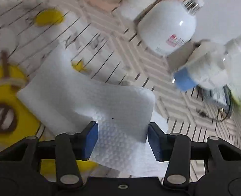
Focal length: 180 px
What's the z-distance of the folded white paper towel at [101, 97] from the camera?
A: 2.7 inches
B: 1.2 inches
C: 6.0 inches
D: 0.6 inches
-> C
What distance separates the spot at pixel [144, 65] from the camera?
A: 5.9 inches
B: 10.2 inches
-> B
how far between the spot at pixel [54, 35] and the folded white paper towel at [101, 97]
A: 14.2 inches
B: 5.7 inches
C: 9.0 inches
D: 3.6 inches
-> D
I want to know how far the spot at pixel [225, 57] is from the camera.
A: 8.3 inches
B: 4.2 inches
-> A
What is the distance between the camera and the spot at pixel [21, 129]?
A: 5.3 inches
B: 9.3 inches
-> A
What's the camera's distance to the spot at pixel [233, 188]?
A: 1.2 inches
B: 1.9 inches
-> B
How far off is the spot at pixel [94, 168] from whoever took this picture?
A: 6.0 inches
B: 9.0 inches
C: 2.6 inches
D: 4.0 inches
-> A
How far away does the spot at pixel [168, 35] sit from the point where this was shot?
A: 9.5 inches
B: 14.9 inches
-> A
